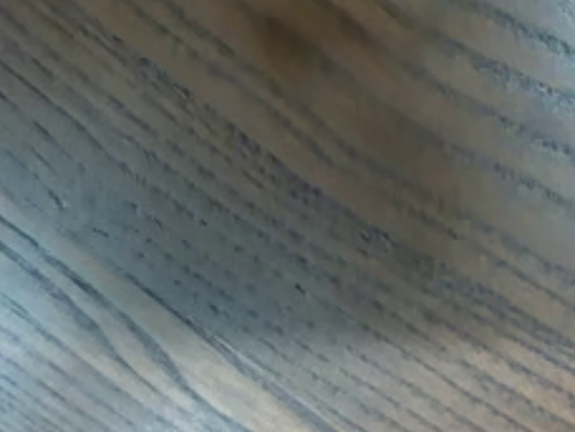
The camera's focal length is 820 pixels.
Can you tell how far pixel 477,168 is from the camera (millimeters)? 154 mm or so.
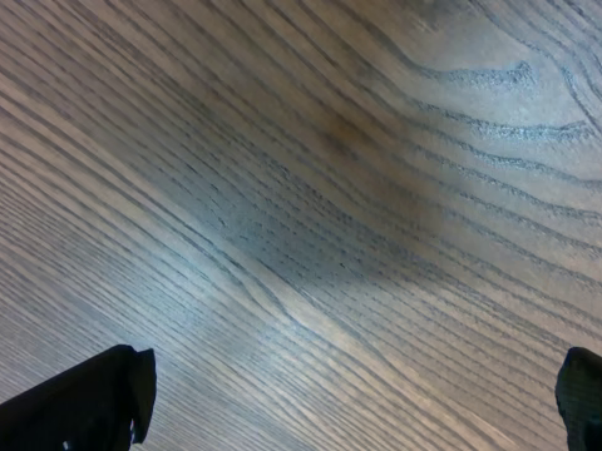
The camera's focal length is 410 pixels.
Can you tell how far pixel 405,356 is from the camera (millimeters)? 179 mm or so.
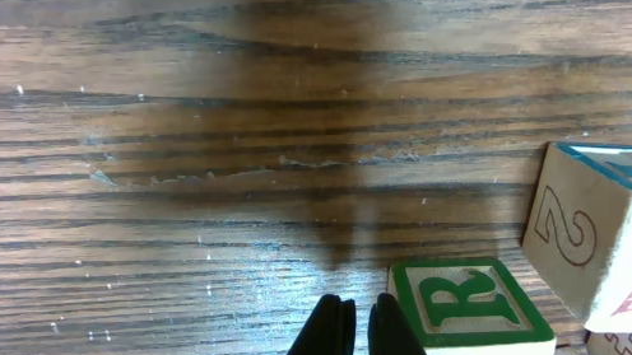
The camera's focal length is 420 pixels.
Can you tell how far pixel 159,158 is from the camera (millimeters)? 96 mm or so.
